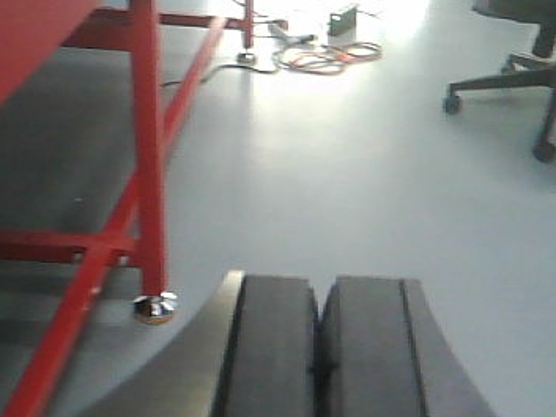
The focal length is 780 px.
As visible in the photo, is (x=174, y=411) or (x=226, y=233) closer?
(x=174, y=411)

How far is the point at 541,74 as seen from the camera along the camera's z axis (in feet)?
7.315

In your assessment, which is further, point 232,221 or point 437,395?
point 232,221

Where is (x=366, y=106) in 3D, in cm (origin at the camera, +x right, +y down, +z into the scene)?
(27.0, -31.3, 236.0)

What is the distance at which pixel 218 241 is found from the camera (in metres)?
1.719

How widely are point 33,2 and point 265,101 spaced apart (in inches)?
67.84

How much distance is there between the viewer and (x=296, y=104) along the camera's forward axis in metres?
2.364

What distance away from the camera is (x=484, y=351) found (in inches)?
56.13

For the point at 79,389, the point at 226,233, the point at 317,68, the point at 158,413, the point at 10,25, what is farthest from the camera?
the point at 317,68

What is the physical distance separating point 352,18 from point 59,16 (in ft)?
7.618

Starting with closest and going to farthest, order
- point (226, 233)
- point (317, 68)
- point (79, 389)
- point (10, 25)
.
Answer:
point (10, 25), point (79, 389), point (226, 233), point (317, 68)

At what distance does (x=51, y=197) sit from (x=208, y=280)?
1.557ft

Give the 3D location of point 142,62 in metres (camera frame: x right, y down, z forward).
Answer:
(-0.207, -0.225, 1.191)

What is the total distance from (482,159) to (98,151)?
101.2cm

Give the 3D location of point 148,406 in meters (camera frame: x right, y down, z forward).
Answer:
(-0.014, 0.022, 0.088)

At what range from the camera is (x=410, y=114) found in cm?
231.7

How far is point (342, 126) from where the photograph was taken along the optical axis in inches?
87.96

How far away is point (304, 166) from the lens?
2.029 metres

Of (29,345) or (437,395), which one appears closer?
(437,395)

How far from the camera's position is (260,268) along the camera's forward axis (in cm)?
163.6

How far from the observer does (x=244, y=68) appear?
2625mm

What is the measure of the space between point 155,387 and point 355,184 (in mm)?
1869

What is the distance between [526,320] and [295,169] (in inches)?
29.07
